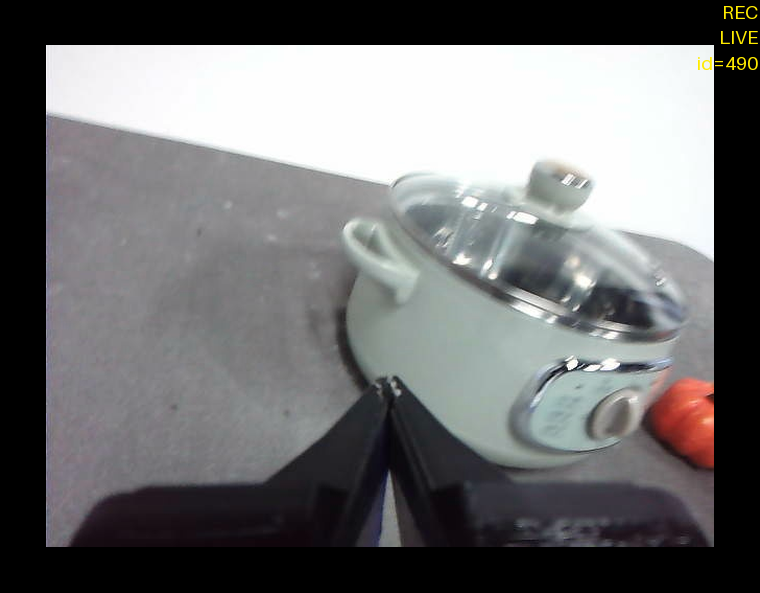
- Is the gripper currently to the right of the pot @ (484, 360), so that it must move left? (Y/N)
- N
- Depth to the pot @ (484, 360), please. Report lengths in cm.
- I'd say 29.3 centimetres.
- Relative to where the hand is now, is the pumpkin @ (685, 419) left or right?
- Hmm, right.
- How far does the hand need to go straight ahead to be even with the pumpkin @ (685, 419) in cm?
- 24.0 centimetres along the approach axis.
